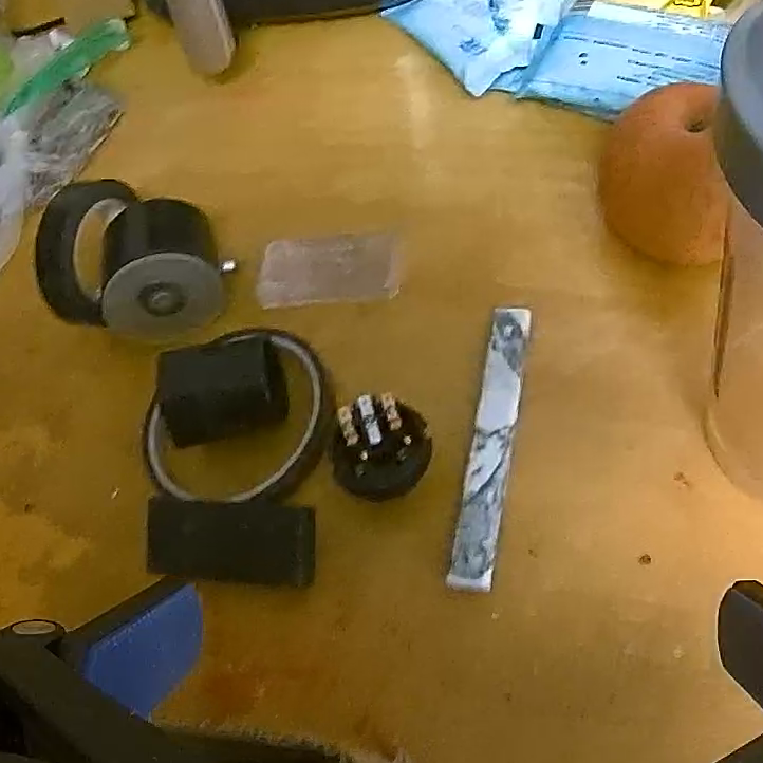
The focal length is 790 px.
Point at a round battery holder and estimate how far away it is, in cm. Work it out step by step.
Pixel: (382, 446)
Edges: (380, 394), (380, 500)
Size in the image = 500 − 394 = 106 px
Physical size ≈ 4.2 cm
Distance from the camera = focal length × physical size ÷ size in the image = 790 × 4.2 ÷ 106 = 31.3 cm
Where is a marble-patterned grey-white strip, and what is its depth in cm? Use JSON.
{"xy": [512, 322], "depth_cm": 32.9}
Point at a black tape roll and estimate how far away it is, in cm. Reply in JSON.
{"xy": [71, 303], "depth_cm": 33.6}
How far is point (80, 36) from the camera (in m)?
0.487
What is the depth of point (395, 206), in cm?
38.5
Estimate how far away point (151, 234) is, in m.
0.328
